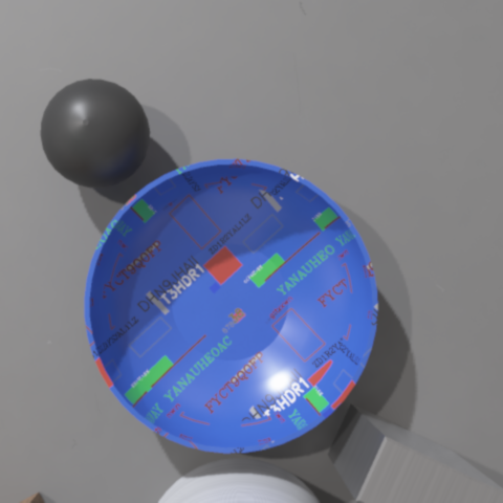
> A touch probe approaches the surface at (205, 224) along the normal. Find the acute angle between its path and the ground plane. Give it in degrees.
64
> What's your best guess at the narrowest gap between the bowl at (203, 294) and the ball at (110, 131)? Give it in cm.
0.9
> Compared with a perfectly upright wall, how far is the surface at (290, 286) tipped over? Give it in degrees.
68
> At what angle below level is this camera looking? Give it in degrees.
87
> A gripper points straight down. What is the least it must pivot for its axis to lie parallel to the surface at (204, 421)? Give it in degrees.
40
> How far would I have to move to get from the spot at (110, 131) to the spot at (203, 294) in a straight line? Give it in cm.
7.4
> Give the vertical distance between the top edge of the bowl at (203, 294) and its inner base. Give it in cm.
2.8
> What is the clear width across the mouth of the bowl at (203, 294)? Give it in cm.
10.0
